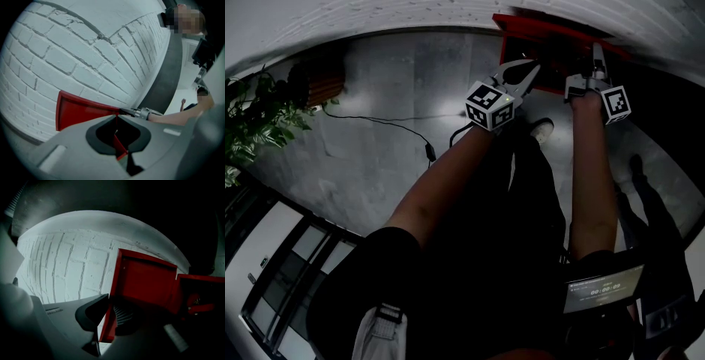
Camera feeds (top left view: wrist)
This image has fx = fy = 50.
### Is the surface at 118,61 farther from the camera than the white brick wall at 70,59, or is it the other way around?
the surface at 118,61

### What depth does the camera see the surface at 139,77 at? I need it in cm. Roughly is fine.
33 cm

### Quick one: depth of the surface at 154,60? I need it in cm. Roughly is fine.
36 cm

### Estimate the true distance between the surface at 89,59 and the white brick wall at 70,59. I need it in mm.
66 mm

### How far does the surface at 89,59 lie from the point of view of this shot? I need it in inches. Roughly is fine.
6 in

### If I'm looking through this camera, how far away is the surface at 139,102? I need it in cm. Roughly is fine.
42 cm

